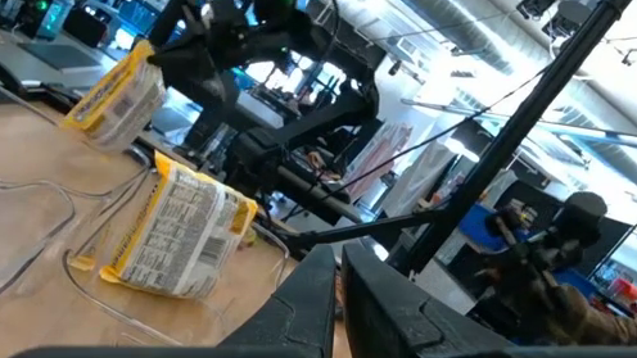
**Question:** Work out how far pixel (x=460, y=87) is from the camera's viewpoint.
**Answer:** approx. 499.0 cm

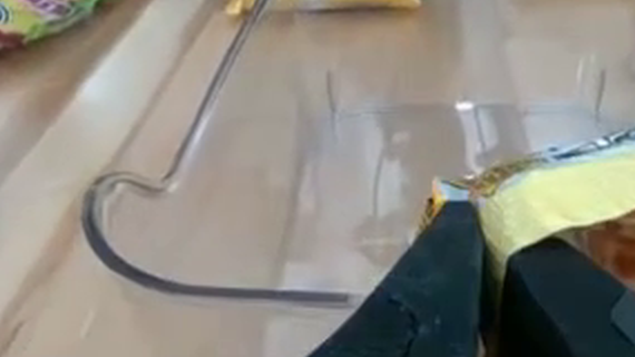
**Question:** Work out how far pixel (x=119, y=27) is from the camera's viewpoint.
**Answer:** approx. 46.7 cm

